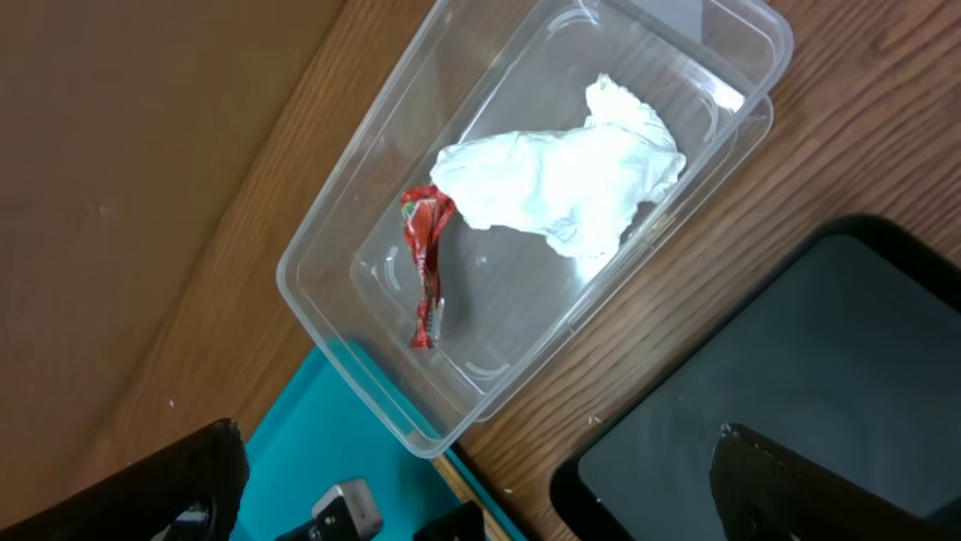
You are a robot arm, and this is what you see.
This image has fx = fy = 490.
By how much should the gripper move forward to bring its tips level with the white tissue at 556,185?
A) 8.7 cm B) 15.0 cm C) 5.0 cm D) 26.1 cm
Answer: D
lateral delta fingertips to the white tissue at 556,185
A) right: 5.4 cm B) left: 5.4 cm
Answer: A
